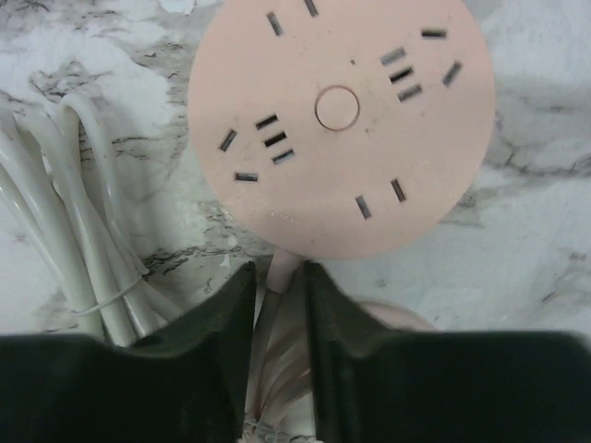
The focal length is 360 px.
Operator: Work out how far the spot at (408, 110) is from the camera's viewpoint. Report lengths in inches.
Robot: 4.5
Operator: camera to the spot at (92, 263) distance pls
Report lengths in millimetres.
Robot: 125
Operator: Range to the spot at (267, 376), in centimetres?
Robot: 15.2
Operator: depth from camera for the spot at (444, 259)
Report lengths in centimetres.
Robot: 14.9
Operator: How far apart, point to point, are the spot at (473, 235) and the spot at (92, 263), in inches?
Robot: 5.7
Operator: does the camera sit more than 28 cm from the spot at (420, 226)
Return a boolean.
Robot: false
